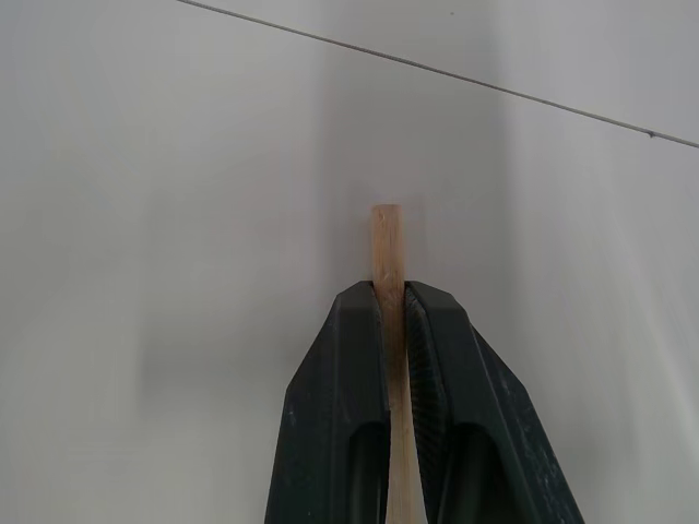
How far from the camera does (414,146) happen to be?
113mm

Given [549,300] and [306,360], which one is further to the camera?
[549,300]

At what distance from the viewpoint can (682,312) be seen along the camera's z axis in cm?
11.6

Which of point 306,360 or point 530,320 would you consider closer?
point 306,360

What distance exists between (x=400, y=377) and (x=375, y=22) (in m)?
0.095

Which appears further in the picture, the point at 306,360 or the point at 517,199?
the point at 517,199

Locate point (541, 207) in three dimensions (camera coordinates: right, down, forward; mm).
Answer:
(51, -15, 115)

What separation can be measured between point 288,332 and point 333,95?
0.202 feet

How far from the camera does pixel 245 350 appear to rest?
96 mm

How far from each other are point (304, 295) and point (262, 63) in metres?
0.061

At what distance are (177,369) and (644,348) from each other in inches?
4.57

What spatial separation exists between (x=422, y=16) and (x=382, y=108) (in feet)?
0.109

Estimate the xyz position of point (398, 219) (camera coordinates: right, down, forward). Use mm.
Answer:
(12, -11, 103)

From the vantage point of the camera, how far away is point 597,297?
113 millimetres

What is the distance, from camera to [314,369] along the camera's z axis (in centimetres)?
6.8

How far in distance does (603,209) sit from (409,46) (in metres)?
0.070

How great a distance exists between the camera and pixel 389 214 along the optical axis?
0.103 metres

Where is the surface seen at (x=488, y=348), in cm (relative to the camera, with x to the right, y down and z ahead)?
(2.3, 1.4, 7.2)

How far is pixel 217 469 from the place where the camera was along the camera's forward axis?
0.091 m

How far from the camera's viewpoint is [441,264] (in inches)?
4.20

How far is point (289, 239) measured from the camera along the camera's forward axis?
10.2 centimetres
